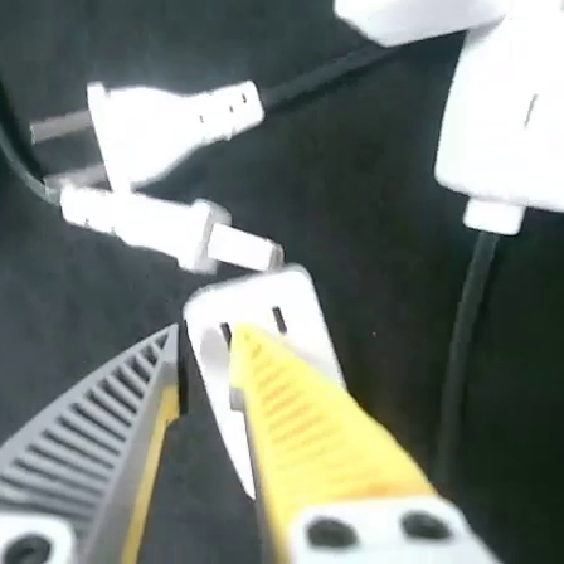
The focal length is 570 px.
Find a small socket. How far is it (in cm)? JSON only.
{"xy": [265, 306], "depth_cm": 12.7}
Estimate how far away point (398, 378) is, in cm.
13.6
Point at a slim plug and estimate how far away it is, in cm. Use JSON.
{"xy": [145, 218], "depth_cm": 11.9}
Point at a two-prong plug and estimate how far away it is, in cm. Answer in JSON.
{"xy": [170, 113], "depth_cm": 12.2}
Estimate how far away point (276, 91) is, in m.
0.13
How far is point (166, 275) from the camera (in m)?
0.14
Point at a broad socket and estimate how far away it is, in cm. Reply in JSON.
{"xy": [529, 100], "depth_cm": 10.4}
